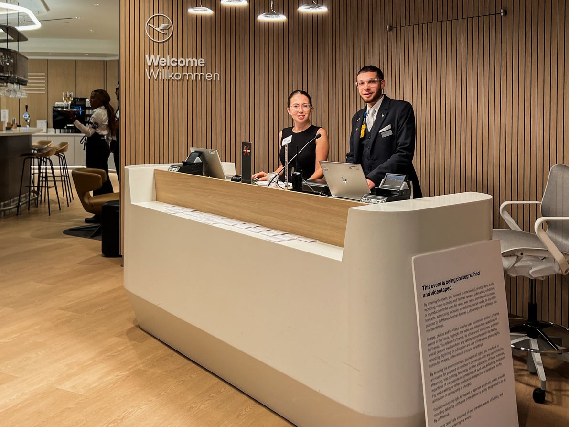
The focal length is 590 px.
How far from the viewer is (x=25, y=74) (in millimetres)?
14193

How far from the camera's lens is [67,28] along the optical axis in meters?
15.2

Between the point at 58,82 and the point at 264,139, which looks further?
the point at 58,82

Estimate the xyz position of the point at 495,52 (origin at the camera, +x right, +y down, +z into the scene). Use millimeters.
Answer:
(1714, -1302, 4836)

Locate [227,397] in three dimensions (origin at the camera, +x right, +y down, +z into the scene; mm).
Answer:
(-333, 1075, 3456)

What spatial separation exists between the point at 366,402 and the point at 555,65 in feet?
10.5

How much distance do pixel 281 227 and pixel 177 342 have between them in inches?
52.6

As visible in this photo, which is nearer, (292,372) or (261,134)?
(292,372)

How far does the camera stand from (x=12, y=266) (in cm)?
641

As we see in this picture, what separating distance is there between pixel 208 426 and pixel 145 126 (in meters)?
4.18

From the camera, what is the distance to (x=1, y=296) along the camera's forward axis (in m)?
5.36

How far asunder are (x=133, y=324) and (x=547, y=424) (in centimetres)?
305

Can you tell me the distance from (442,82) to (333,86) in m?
1.28

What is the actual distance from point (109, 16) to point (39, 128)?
293cm

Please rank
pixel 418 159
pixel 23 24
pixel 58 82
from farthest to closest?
pixel 58 82 → pixel 23 24 → pixel 418 159

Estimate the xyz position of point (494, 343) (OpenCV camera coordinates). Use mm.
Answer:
(988, 613, 2793)

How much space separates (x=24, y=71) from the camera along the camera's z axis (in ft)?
46.2

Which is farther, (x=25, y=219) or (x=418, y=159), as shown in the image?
(x=25, y=219)

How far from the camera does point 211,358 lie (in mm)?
3746

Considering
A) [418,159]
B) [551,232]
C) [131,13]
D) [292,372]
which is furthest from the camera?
[131,13]

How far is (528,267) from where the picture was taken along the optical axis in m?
3.79

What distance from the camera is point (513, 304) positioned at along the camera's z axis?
491 cm

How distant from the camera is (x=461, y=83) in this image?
200 inches
